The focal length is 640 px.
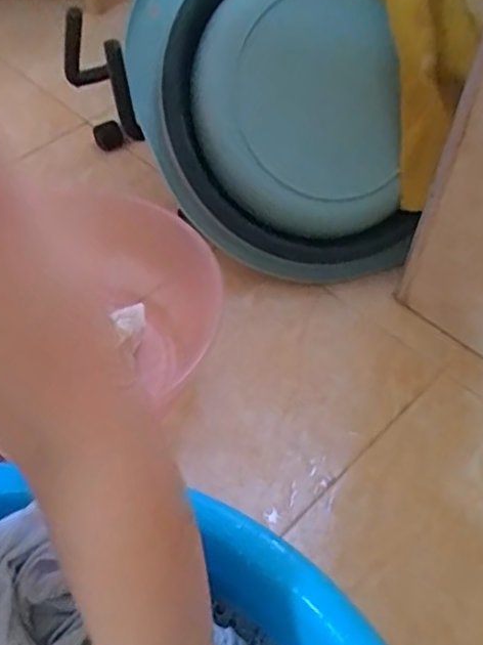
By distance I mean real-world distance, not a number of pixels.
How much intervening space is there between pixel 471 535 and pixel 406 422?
0.123m

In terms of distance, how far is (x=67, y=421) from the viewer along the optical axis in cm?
25.0

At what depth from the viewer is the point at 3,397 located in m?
0.243

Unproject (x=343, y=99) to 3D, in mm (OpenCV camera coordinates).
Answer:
(104, -225, 672)

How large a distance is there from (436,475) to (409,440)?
0.136 feet

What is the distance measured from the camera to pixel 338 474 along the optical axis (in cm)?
59.2

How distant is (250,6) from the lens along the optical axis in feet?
2.244

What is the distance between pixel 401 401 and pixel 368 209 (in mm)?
215

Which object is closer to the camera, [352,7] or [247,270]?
[352,7]

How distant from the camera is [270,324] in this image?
2.306 ft

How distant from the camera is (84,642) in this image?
341 mm

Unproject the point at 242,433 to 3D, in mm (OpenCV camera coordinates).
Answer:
(1, 108, 613)

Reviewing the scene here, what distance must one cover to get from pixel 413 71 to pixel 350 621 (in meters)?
0.524

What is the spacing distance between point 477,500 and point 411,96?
406mm

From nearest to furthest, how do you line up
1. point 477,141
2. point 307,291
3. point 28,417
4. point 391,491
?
point 28,417
point 477,141
point 391,491
point 307,291

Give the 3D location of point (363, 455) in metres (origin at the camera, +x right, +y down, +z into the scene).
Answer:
(0.117, 0.128, 0.604)

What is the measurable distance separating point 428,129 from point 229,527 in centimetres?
46.8

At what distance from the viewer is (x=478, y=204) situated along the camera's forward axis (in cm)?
56.8

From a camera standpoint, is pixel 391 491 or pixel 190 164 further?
pixel 190 164

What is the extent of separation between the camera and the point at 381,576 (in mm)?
533

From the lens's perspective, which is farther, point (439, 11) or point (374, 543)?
point (439, 11)

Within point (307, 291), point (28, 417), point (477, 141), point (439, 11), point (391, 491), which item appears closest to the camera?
point (28, 417)

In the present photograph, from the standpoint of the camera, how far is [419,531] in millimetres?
557
